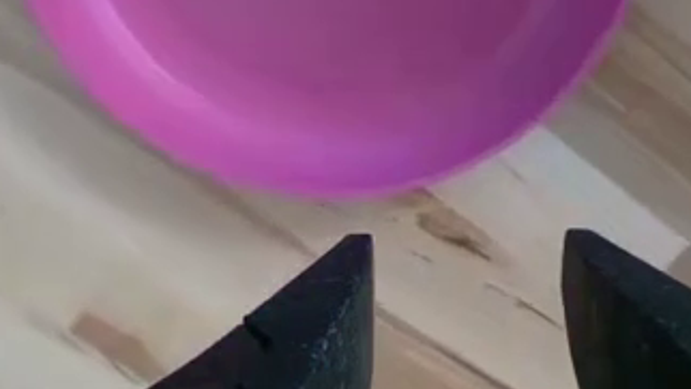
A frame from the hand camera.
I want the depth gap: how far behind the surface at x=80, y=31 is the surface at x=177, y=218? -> 4.0 cm.
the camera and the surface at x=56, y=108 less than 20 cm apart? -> No.
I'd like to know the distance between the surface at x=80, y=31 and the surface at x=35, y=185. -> 7.0 cm.
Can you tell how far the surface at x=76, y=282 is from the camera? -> 28.0 cm.
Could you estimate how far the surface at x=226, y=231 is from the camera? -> 26.7 cm.
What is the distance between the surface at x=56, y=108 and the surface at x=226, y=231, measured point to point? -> 7.5 cm.
